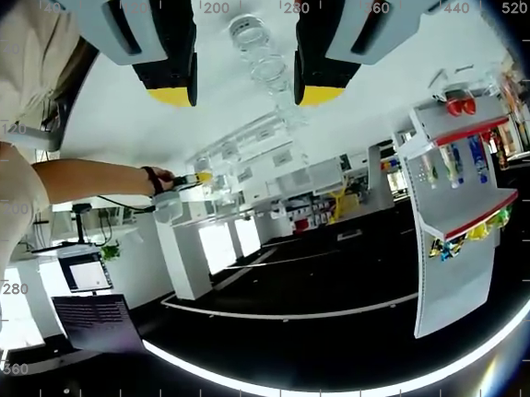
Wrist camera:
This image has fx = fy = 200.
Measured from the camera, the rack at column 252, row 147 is 0.47 m away.
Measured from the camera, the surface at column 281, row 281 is 4.44 m away.
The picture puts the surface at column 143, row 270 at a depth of 4.25 m.
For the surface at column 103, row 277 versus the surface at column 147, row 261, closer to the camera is the surface at column 103, row 277.
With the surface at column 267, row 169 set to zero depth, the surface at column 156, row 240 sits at 4.38 m.
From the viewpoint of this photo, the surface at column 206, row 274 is 4.58 m away.
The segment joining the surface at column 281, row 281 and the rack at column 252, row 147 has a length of 4.53 m.
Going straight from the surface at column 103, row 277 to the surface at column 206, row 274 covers 4.25 m.
